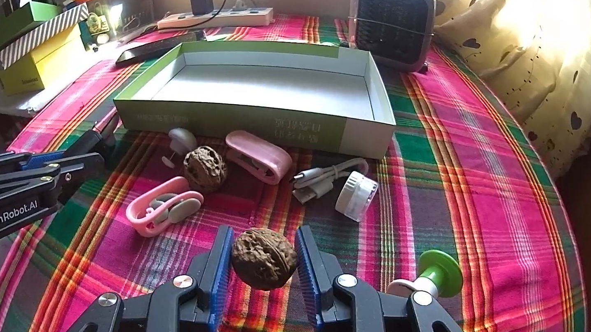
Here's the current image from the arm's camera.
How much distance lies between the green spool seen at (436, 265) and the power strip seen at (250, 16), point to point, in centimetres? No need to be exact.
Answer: Around 50 cm, point to point.
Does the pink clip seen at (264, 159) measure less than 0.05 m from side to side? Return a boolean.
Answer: True
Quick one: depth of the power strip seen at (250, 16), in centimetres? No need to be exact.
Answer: Its depth is about 44 cm.
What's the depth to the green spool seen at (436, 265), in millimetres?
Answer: Roughly 103 mm from the viewpoint.
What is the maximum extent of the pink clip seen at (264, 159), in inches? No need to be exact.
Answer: Maybe 2 in.
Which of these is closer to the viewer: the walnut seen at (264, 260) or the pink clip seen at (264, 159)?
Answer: That's the walnut.
